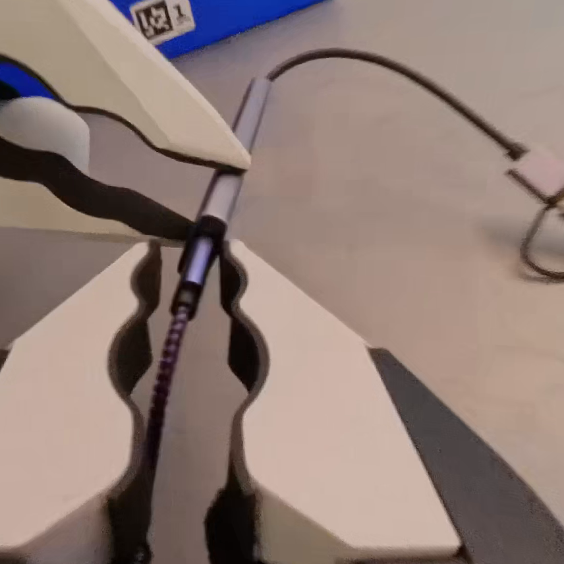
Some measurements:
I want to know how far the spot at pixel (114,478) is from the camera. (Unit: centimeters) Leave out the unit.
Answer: 6.7
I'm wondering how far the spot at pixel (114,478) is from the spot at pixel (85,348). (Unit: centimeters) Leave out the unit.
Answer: 2.9
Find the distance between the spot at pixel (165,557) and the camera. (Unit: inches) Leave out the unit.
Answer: 6.5
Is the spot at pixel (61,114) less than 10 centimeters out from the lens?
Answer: No
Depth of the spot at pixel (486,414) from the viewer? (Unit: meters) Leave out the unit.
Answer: 0.190
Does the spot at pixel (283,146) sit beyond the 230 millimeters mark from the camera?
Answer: Yes
